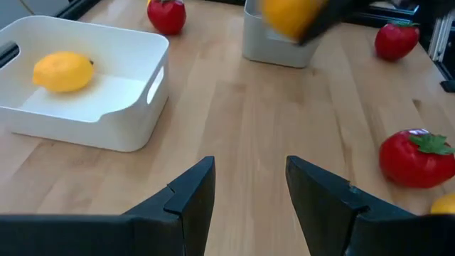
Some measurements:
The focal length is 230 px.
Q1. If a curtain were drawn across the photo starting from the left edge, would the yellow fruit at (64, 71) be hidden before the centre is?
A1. yes

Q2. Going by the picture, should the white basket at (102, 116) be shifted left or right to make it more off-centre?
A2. left

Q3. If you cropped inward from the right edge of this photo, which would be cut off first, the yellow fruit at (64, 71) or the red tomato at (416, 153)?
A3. the red tomato

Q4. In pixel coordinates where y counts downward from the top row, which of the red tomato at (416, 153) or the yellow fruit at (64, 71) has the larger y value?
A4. the red tomato

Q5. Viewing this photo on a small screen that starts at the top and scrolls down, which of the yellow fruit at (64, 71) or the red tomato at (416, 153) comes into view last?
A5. the red tomato

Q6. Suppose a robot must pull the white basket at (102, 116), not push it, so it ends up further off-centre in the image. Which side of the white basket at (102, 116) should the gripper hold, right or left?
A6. left

